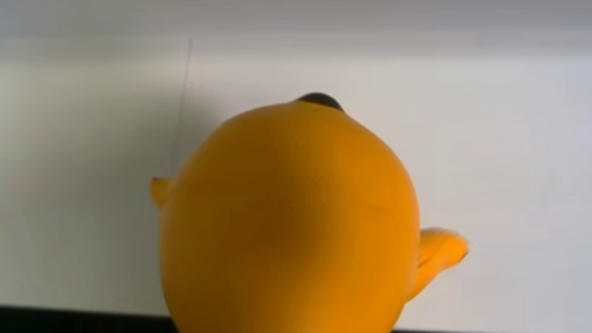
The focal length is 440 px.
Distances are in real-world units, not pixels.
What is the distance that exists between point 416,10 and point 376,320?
0.216 metres

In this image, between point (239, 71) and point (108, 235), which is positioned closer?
point (108, 235)

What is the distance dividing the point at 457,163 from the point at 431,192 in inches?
0.78

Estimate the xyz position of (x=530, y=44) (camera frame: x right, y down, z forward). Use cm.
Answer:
(12.0, -6.2, 24.0)

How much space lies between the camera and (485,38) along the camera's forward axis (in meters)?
0.242

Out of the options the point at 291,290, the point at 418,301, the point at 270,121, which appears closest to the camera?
the point at 291,290

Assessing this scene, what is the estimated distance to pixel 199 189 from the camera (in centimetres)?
8.1

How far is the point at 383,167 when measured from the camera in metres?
0.087

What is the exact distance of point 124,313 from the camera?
0.186 metres

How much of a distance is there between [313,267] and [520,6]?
23.9 cm

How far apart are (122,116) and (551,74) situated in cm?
22.0

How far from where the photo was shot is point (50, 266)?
195mm

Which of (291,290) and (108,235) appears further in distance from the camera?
(108,235)

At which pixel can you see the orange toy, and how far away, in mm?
(291, 275), 68 mm

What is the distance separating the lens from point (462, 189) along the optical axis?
208 mm

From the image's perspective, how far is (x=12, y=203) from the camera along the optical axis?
208 millimetres

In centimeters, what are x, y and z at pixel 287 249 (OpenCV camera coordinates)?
(-0.1, 1.3, 7.0)

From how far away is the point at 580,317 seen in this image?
18.5 centimetres
